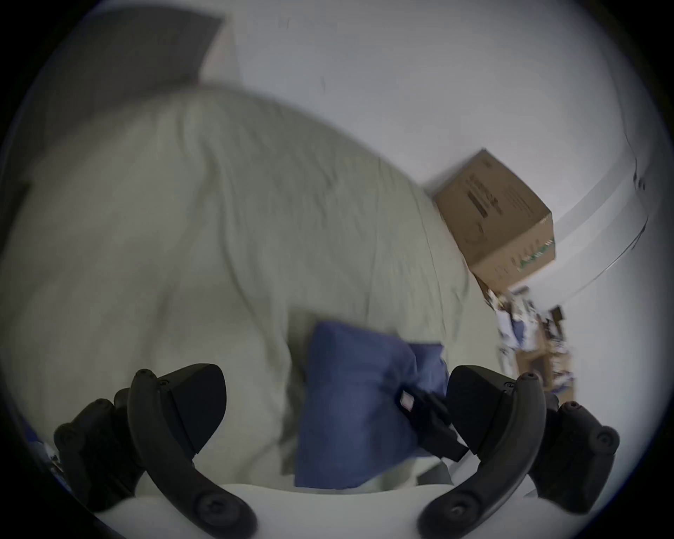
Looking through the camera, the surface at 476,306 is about 0.62 m away.
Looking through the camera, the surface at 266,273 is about 0.21 m away.
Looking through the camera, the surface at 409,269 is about 0.41 m away.
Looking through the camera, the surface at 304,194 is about 0.33 m away.
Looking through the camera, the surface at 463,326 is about 0.46 m away.
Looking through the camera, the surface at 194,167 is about 0.22 m away.
